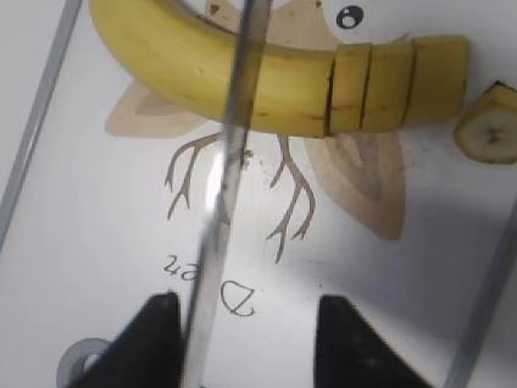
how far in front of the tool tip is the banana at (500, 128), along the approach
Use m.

Around 0.111 m.

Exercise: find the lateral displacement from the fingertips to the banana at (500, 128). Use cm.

Right: 9.4 cm.

